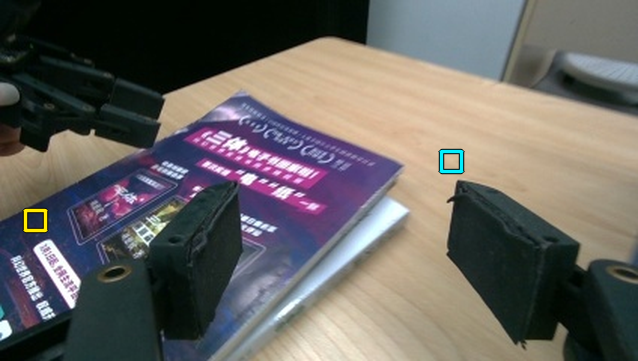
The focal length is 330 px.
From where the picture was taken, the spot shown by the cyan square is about 281 millimetres away.
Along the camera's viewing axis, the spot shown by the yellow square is 214 millimetres out.
